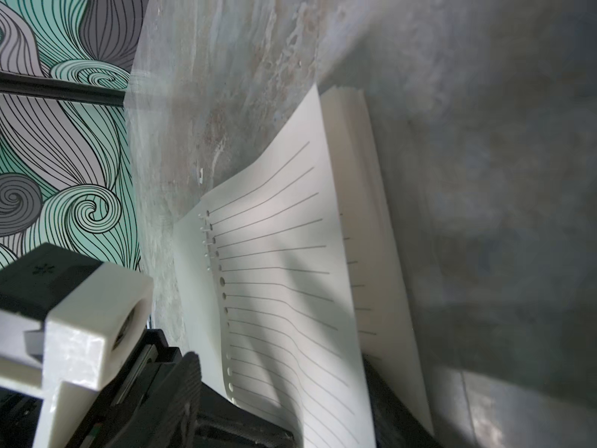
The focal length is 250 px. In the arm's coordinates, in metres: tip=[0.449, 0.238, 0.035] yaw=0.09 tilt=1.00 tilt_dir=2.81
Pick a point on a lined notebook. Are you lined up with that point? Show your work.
Lined notebook: pixel (290, 284)
Spot straight below the gripper: (318, 344)
Gap right in the image ≈ -0.019 m
Gap up in the image ≈ 0.019 m
Image right, in the arm's axes = (cos(yaw), sin(yaw)) = (cos(0.09), sin(0.09)) = (0.996, 0.090)
Image up, in the arm's axes = (-sin(yaw), cos(yaw)) = (-0.090, 0.996)
Move = gap right · image right + gap up · image up = -0.019 · (0.996, 0.090) + 0.019 · (-0.090, 0.996) = (-0.021, 0.017) m
New position = tip + move = (0.449, 0.238) + (-0.021, 0.017) = (0.428, 0.255) m
Distance to move = √((-0.021)² + 0.017²) = 0.027 m
Lined up (within 0.02 m)? 0.027 ≥ 0.02, so no
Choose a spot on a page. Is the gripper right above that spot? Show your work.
Page: pixel (293, 373)
Spot straight below the gripper: (318, 344)
Gap right in the image ≈ -0.022 m
Gap up in the image ≈ -0.027 m
Image right, in the arm's axes = (cos(yaw), sin(yaw)) = (cos(0.09), sin(0.09)) = (0.996, 0.090)
Image up, in the arm's axes = (-sin(yaw), cos(yaw)) = (-0.090, 0.996)
Move = gap right · image right + gap up · image up = -0.022 · (0.996, 0.090) + (-0.027) · (-0.090, 0.996) = (-0.019, -0.029) m
New position = tip + move = (0.449, 0.238) + (-0.019, -0.029) = (0.430, 0.209) m
Distance to move = √((-0.019)² + (-0.029)²) = 0.035 m
Lined up (within 0.02 m)? 0.035 ≥ 0.02, so no
